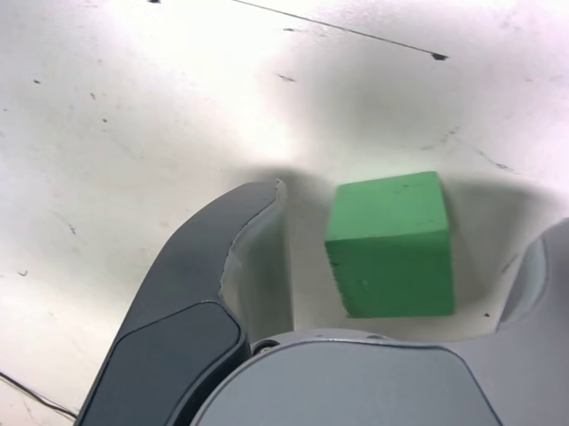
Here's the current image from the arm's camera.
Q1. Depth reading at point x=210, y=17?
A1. 0.131 metres

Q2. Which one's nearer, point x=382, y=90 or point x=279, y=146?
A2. point x=382, y=90

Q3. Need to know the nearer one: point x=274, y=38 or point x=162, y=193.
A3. point x=274, y=38

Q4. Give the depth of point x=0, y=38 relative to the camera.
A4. 0.154 metres

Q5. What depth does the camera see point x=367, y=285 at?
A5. 0.131 metres

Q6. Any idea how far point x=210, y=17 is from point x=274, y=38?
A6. 0.024 metres

